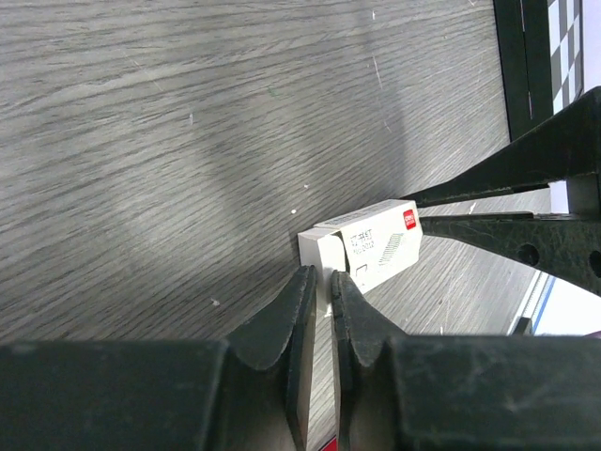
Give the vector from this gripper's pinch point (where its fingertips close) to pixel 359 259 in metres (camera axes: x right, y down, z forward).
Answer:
(0.015, -0.005, 0.009)

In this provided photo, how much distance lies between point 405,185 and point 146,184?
5.63 inches

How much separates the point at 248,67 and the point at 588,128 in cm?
10.2

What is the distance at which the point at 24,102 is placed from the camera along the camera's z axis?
0.09 m

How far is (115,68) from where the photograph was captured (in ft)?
0.34

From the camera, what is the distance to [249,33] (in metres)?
0.13

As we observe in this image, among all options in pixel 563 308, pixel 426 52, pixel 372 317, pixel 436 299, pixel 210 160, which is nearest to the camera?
pixel 372 317

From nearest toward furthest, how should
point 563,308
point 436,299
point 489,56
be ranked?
point 436,299 < point 489,56 < point 563,308

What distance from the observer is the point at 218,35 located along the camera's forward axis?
124mm

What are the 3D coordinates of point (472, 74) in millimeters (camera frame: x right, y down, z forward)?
(123, -107, 280)

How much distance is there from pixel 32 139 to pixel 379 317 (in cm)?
8.6

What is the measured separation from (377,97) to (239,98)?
8.4 cm

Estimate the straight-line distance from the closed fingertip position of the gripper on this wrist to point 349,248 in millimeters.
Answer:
16

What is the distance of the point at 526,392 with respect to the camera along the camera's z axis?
30mm

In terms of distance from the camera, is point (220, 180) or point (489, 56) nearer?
point (220, 180)

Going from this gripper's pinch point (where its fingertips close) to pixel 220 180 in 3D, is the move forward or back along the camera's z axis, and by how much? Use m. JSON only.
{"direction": "back", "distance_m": 0.021}

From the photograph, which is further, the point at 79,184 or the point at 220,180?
the point at 220,180

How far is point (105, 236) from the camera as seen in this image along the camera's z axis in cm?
10.4

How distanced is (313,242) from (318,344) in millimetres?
48

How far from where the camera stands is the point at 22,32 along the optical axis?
0.293ft

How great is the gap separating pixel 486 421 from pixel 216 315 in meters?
0.11

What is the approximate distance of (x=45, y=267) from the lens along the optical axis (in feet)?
0.31

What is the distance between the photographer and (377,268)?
16.5 centimetres

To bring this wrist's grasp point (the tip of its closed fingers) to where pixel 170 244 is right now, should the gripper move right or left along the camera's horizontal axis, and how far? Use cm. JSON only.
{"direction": "left", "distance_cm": 4.4}

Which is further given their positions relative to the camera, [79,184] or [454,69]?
[454,69]

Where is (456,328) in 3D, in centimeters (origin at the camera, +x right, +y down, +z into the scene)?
(11.3, 7.4, 28.4)

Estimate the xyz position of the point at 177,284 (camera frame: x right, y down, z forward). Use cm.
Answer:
(-3.5, 1.7, 11.9)
